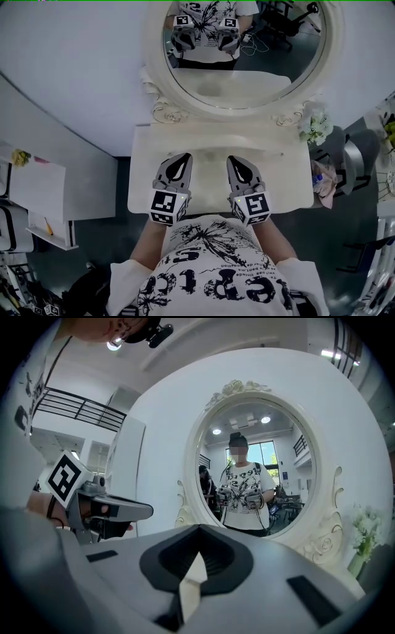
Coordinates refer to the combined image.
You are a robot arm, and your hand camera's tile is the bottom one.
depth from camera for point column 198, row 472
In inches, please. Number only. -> 15.8
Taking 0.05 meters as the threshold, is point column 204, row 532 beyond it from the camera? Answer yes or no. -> yes
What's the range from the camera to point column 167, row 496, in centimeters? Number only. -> 55.2
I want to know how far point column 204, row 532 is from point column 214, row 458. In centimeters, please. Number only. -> 32.3
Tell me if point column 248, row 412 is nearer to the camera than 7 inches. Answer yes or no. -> no
